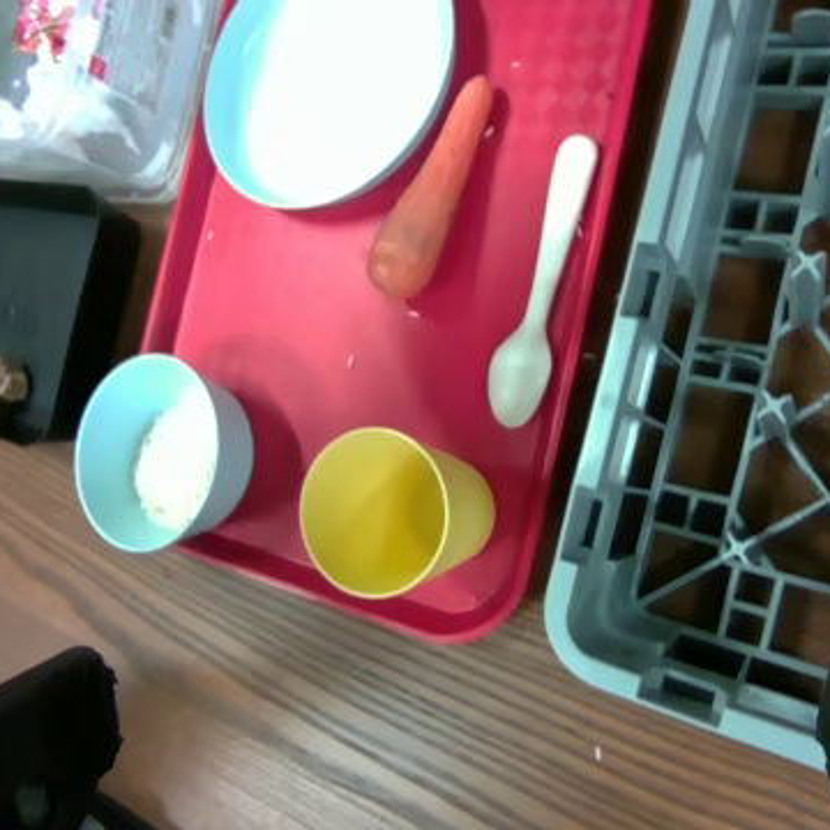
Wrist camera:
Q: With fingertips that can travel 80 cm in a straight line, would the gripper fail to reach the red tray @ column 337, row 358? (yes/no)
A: no
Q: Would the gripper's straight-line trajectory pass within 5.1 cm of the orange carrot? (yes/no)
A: yes
